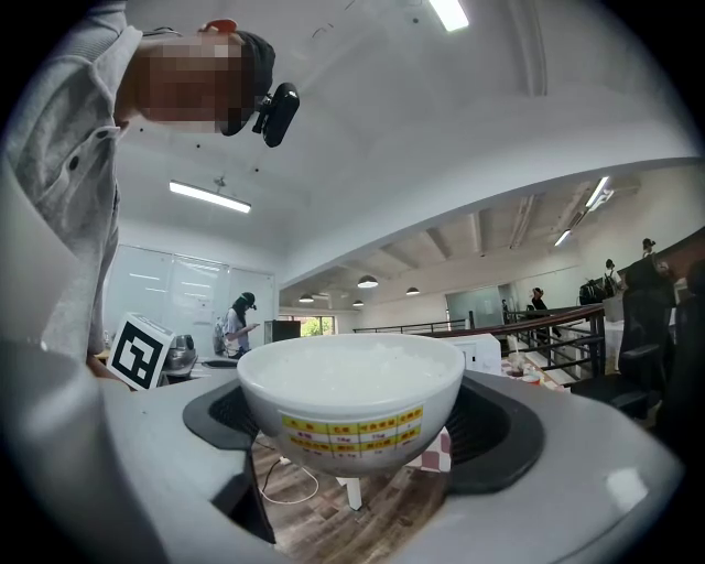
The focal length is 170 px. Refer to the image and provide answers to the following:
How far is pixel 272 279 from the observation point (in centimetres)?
354.5

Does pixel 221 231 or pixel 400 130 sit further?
pixel 221 231

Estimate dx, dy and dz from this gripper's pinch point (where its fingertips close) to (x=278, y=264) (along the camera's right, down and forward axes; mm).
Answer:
(-1770, -496, 3599)

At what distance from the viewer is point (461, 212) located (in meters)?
1.499

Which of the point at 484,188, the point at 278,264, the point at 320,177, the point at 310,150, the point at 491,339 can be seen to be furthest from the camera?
the point at 278,264

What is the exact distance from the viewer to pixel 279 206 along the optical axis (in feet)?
10.838

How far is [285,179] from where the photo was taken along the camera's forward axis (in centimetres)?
268.8

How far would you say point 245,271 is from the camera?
315.6 centimetres

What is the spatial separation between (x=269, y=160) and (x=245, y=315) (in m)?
2.497

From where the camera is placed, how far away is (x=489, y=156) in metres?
1.230

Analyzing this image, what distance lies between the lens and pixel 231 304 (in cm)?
283.2

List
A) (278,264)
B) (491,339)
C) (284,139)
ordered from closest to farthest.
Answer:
(491,339), (284,139), (278,264)

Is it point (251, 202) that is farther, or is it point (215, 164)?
point (251, 202)

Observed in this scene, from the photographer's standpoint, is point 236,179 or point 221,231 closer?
point 236,179

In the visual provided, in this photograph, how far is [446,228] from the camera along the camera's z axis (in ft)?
14.850

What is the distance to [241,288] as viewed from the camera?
119.80 inches

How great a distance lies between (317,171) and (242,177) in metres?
1.396

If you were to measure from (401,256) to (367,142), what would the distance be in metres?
4.226

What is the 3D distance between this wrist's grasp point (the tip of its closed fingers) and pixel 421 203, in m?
2.049

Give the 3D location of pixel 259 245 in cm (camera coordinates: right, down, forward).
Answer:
(-216.0, -88.6, 347.1)

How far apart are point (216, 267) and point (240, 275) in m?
0.523

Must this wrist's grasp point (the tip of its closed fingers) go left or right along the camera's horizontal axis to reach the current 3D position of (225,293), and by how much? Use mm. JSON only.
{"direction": "left", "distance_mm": 2502}

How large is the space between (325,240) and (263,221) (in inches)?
79.47

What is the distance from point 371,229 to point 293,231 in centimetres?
228.1

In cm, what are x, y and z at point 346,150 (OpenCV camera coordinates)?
(-12.1, -218.4, 230.1)

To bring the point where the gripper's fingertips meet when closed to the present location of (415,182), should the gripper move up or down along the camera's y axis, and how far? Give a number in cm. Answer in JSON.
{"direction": "up", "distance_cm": 130.8}

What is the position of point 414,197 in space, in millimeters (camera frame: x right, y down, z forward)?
(726, -1027, 1797)
